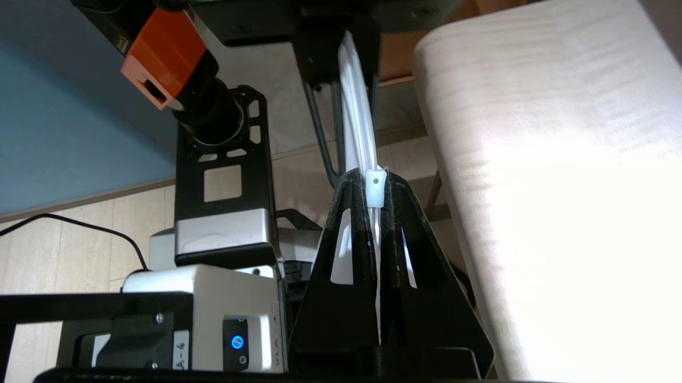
Operator: 700 mm: is the spot at pixel [156, 202] farther than that from the camera? Return a boolean.
Robot: true
Operator: 370 mm: is the spot at pixel [54, 22] farther than that from the camera? Return a boolean.
Robot: true
Operator: 3000 mm: is the spot at pixel [34, 203] farther than that from the camera? Return a boolean.
Robot: false
Operator: 800 mm: is the spot at pixel [277, 102] farther than that from the camera? Return a boolean.
Robot: true
Operator: 500 mm: is the spot at pixel [23, 339] farther than that from the camera? Return a boolean.
Robot: true
